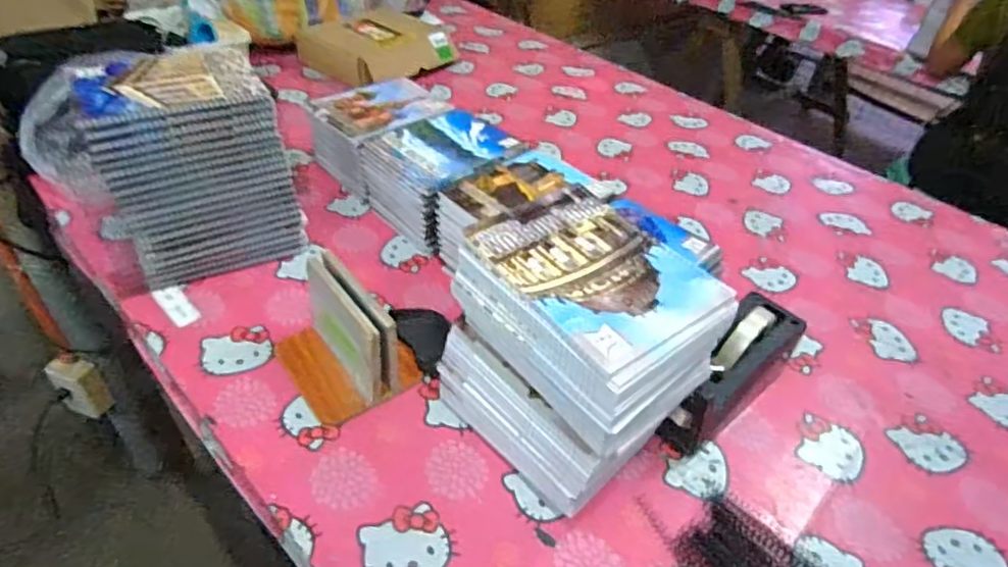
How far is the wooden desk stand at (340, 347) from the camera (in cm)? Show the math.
Endpoints: (308, 253), (394, 396)
True span ≈ 18.8 cm
Apparent span = sqrt((394 - 308)^2 + (396 - 253)^2) = 167 px
Focal length ≈ 590 px
Depth = focal length * true span / apparent span = 590 * 18.8 / 167 = 66.4 cm
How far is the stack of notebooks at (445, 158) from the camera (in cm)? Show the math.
Endpoints: (473, 114), (383, 218)
True span ≈ 21.3 cm
Apparent span = sqrt((473 - 383)^2 + (218 - 114)^2) = 138 px
Depth = focal length * true span / apparent span = 590 * 21.3 / 138 = 91.1 cm
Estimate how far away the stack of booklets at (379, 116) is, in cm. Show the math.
Endpoints: (410, 79), (325, 170)
True span ≈ 20.9 cm
Apparent span = sqrt((410 - 325)^2 + (170 - 79)^2) = 125 px
Depth = focal length * true span / apparent span = 590 * 20.9 / 125 = 98.6 cm
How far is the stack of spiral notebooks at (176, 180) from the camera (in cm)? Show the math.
Endpoints: (161, 53), (218, 275)
True span ≈ 30.0 cm
Apparent span = sqrt((218 - 161)^2 + (275 - 53)^2) = 229 px
Depth = focal length * true span / apparent span = 590 * 30.0 / 229 = 77.3 cm
